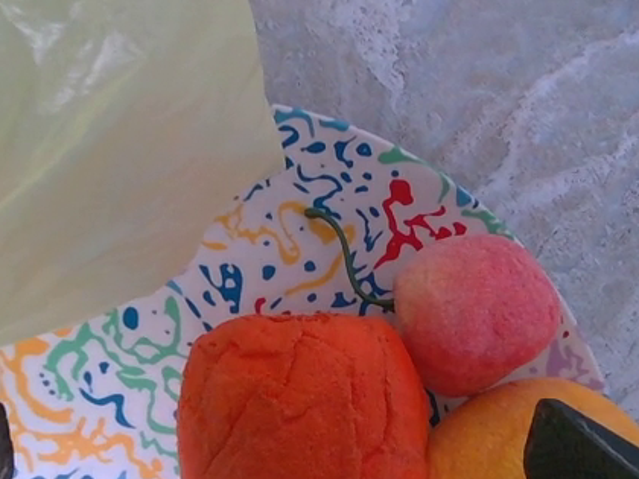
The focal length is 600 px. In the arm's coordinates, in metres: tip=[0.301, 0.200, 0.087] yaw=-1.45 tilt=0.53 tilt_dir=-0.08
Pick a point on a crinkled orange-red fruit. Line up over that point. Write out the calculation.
Crinkled orange-red fruit: pixel (298, 435)
Going straight down, the gripper lands at: (257, 400)
Gap right in the image ≈ 0.008 m
Gap up in the image ≈ -0.007 m
Image right, in the arm's axes = (cos(yaw), sin(yaw)) = (cos(-1.45), sin(-1.45)) = (0.121, -0.993)
Image up, in the arm's axes = (-sin(yaw), cos(yaw)) = (0.993, 0.121)
Move = gap right × image right + gap up × image up = 0.008 × (0.121, -0.993) + (-0.007) × (0.993, 0.121) = (-0.006, -0.009) m
Target = tip + move = (0.301, 0.200) + (-0.006, -0.009) = (0.295, 0.191) m
Length of the move = √((-0.006)² + (-0.009)²) = 0.011 m
Already lined up (within 0.02 m)? 0.011 < 0.02, so yes
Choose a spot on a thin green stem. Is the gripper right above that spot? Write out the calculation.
Thin green stem: pixel (349, 260)
Going straight down, the gripper lands at: (257, 400)
Gap right in the image ≈ 0.031 m
Gap up in the image ≈ 0.026 m
Image right, in the arm's axes = (cos(yaw), sin(yaw)) = (cos(-1.45), sin(-1.45)) = (0.121, -0.993)
Image up, in the arm's axes = (-sin(yaw), cos(yaw)) = (0.993, 0.121)
Move = gap right × image right + gap up × image up = 0.031 × (0.121, -0.993) + 0.026 × (0.993, 0.121) = (0.030, -0.028) m
Target = tip + move = (0.301, 0.200) + (0.030, -0.028) = (0.331, 0.172) m
Length of the move = √(0.030² + (-0.028)²) = 0.041 m
Lined up (within 0.02 m)? 0.041 ≥ 0.02, so no
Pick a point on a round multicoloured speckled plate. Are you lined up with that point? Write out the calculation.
Round multicoloured speckled plate: pixel (224, 263)
Going straight down, the gripper lands at: (257, 400)
Gap right in the image ≈ -0.004 m
Gap up in the image ≈ 0.027 m
Image right, in the arm's axes = (cos(yaw), sin(yaw)) = (cos(-1.45), sin(-1.45)) = (0.121, -0.993)
Image up, in the arm's axes = (-sin(yaw), cos(yaw)) = (0.993, 0.121)
Move = gap right × image right + gap up × image up = -0.004 × (0.121, -0.993) + 0.027 × (0.993, 0.121) = (0.026, 0.007) m
Target = tip + move = (0.301, 0.200) + (0.026, 0.007) = (0.327, 0.207) m
Length of the move = √(0.026² + 0.007²) = 0.027 m
Lined up (within 0.02 m)? 0.027 ≥ 0.02, so no
